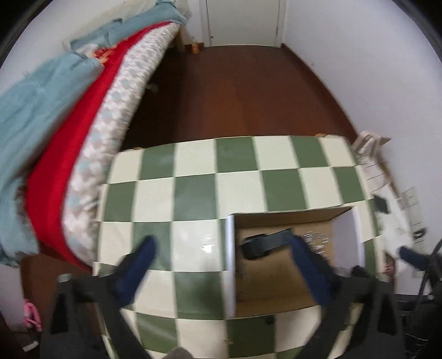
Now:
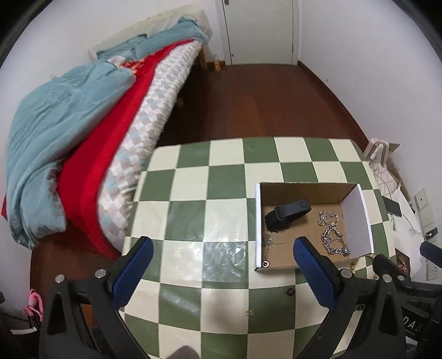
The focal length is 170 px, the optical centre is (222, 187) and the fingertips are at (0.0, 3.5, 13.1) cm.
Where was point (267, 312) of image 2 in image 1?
[246, 340]
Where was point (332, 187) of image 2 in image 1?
[321, 211]
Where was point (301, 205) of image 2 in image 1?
[283, 238]
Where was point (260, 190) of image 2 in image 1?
[233, 220]
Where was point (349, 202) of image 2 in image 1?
[340, 223]
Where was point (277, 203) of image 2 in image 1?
[255, 225]
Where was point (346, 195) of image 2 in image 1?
[337, 214]
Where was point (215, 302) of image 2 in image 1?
[192, 331]
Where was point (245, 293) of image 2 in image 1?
[222, 323]
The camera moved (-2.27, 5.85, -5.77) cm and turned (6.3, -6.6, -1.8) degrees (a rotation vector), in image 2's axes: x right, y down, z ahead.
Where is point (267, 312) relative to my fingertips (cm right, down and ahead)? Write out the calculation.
Match in image 1: (246, 340)
Lens distortion: too large to triangulate
Depth by eye ≈ 20.6 cm
Right of the camera ≈ 7.1 cm
Down from the camera ≈ 19.6 cm
From the fingertips = (right, down, depth) − fingertips = (7.1, 19.6, 20.6) − (0.0, 3.5, 13.1) = (7.1, 16.1, 7.5) cm
Would closing now pinch that exact spot? no
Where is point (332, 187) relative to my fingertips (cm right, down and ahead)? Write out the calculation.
Match in image 1: (321, 211)
Lens distortion: too large to triangulate
Depth by eye ≈ 23.6 cm
Right of the camera ≈ 18.0 cm
Down from the camera ≈ -0.1 cm
From the fingertips = (right, down, depth) − fingertips = (18.0, -0.1, 23.6) − (0.0, 3.5, 13.1) = (18.0, -3.6, 10.5) cm
Would closing now pinch that exact spot? no
